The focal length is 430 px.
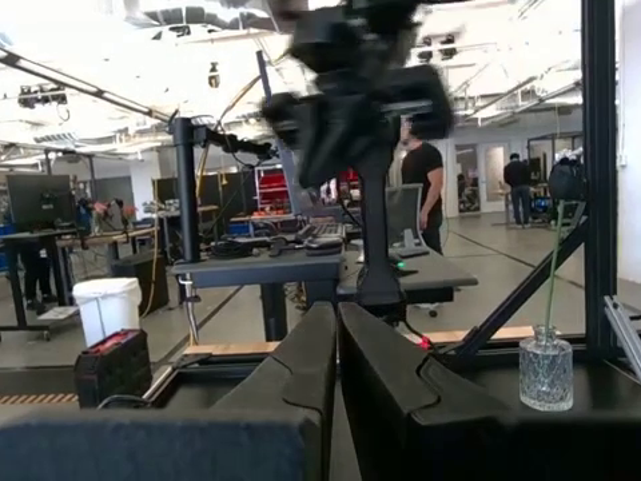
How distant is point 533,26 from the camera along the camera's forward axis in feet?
16.243

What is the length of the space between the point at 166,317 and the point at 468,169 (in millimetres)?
3915

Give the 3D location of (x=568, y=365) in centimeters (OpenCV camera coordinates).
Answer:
(32.4, 16.4, 58.1)

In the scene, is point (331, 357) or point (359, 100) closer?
point (331, 357)

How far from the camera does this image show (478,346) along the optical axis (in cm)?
73.6

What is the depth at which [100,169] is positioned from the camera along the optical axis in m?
5.341

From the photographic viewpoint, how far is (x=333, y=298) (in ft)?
3.700

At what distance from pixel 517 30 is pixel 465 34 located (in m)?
0.562

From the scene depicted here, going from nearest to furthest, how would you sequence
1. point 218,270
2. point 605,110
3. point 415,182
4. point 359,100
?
1. point 359,100
2. point 605,110
3. point 218,270
4. point 415,182

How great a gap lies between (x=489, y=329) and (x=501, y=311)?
0.035m

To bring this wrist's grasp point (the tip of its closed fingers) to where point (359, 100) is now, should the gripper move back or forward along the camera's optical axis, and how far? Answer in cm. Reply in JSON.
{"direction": "forward", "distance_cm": 25.8}

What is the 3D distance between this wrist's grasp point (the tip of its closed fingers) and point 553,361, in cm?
57.0

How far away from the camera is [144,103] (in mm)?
5141

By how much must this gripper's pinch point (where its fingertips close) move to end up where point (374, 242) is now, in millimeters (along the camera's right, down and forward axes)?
(80, -17, 585)

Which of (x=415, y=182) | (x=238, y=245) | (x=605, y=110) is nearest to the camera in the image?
(x=605, y=110)

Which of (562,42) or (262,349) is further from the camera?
(562,42)

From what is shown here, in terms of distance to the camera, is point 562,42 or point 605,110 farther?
point 562,42

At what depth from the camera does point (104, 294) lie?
2.887 meters

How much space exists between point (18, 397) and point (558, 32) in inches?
239.96

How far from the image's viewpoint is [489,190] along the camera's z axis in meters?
5.482

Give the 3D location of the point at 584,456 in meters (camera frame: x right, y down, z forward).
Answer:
(0.022, 0.018, 0.037)

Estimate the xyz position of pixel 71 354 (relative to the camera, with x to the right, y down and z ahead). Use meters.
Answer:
(-1.909, 0.875, 3.187)

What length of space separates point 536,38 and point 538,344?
5.446 meters

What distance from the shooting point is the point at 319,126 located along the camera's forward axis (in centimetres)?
38.3

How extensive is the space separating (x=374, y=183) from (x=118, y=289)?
2.736 metres

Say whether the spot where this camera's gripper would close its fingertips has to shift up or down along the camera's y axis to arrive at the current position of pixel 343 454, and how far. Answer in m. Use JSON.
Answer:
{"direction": "down", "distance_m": 0.235}

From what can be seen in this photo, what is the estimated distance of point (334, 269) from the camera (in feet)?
3.595
